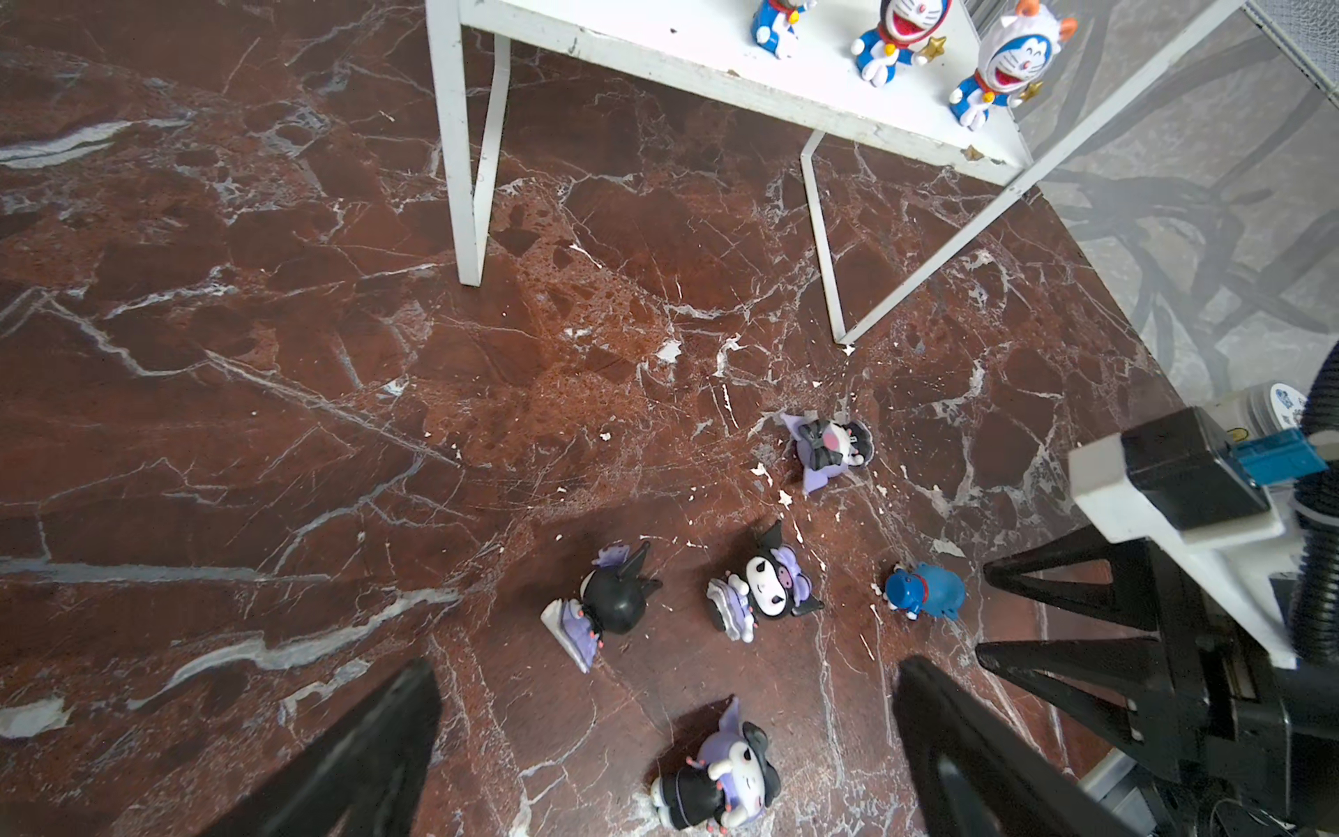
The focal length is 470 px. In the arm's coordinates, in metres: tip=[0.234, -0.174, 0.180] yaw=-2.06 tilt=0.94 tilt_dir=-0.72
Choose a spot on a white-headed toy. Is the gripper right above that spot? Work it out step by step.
White-headed toy: at (1020, 44)
Where the gripper would land: (562, 668)
Error right in the image ~ 0.158 m
Error up in the image ~ 0.234 m
Image right, in the arm's axes = (cos(yaw), sin(yaw)) = (cos(-2.06), sin(-2.06)) = (-0.470, -0.883)
Image up, in the arm's axes = (-sin(yaw), cos(yaw)) = (0.883, -0.470)
Move = error right * image right + error up * image up = 0.158 * (-0.470, -0.883) + 0.234 * (0.883, -0.470) = (0.132, -0.249) m
Goal = tip + move = (0.234, -0.174) + (0.132, -0.249) = (0.366, -0.423) m
Length of the move = sqrt(0.132**2 + (-0.249)**2) = 0.282 m
Lined up (within 0.02 m)? 0.282 >= 0.02, so no
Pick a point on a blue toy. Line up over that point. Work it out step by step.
Blue toy: at (927, 591)
Where the gripper would land: (562, 668)
Error right in the image ~ 0.221 m
Error up in the image ~ 0.038 m
Image right, in the arm's axes = (cos(yaw), sin(yaw)) = (cos(-2.06), sin(-2.06)) = (-0.470, -0.883)
Image up, in the arm's axes = (-sin(yaw), cos(yaw)) = (0.883, -0.470)
Move = error right * image right + error up * image up = 0.221 * (-0.470, -0.883) + 0.038 * (0.883, -0.470) = (-0.070, -0.213) m
Goal = tip + move = (0.234, -0.174) + (-0.070, -0.213) = (0.164, -0.387) m
Length of the move = sqrt((-0.070)**2 + (-0.213)**2) = 0.224 m
Lined up before moving (within 0.02 m)? 0.224 >= 0.02, so no
